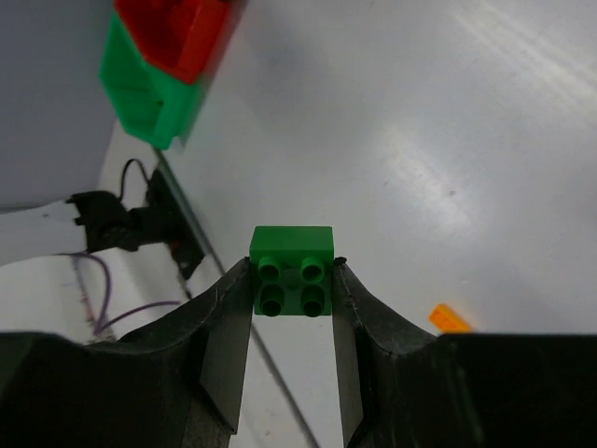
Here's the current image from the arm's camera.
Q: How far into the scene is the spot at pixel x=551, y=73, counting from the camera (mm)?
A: It's 244 mm away.
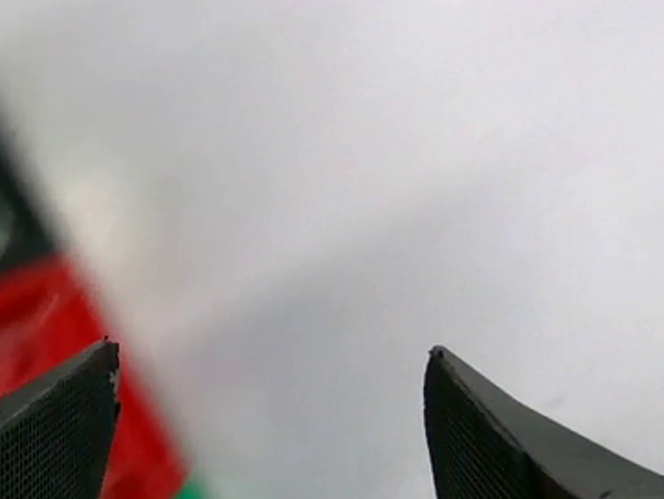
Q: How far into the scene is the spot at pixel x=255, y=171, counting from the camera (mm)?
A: It's 380 mm away.
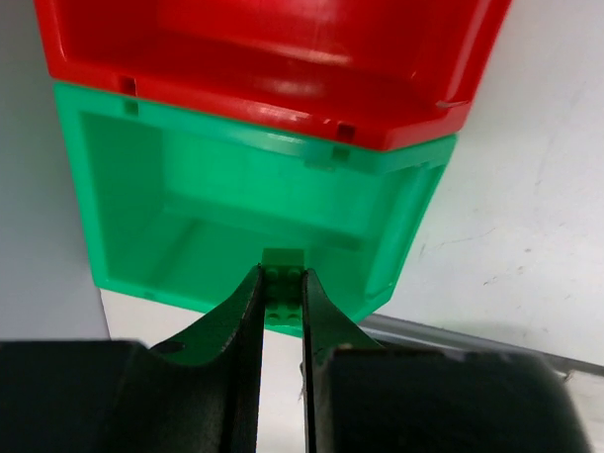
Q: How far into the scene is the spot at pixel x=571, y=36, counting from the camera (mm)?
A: It's 186 mm away.
